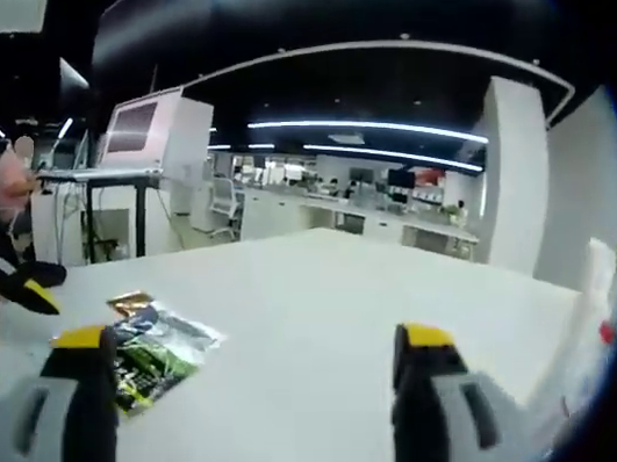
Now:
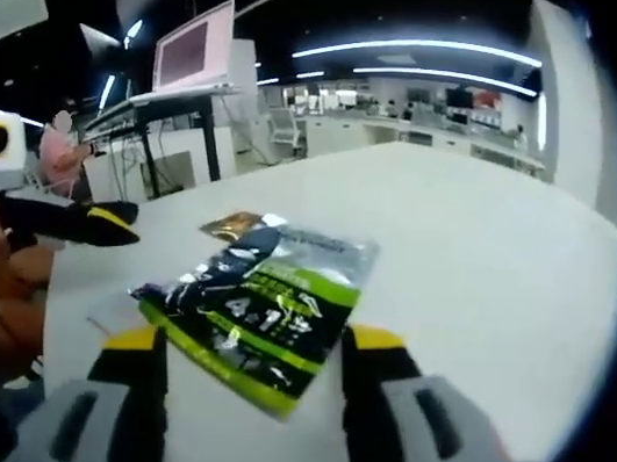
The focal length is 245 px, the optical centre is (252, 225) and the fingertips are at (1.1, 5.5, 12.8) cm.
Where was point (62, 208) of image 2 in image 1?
[6, 275]
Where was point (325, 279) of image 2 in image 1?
[177, 355]
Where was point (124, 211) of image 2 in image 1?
[54, 275]
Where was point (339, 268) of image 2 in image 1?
[191, 350]
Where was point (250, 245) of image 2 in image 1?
[135, 322]
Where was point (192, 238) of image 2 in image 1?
[99, 309]
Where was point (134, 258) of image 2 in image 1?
[53, 323]
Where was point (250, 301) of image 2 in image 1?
[124, 359]
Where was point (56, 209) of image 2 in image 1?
[2, 274]
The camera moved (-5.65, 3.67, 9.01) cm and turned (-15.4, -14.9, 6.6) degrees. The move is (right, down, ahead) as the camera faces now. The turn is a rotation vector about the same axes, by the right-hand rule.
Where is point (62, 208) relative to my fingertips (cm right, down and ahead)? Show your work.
In image 1: (6, 275)
Lens distortion: too large to triangulate
Estimated depth ≈ 15.3 cm
Right of the camera ≈ -15.3 cm
Down from the camera ≈ -1.3 cm
Offset = (right, down, depth) - fingertips = (-15.3, -1.3, 15.3) - (1.1, 5.5, 12.8) = (-16.4, -6.8, 2.5) cm
Between the fingers? no
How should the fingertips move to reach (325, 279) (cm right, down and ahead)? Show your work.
In image 1: (177, 355)
Lens distortion: too large to triangulate
Estimated depth ≈ 17.0 cm
Right of the camera ≈ 5.4 cm
Down from the camera ≈ 4.0 cm
Offset = (right, down, depth) - fingertips = (5.4, 4.0, 17.0) - (1.1, 5.5, 12.8) = (4.3, -1.5, 4.2) cm
Between the fingers? no
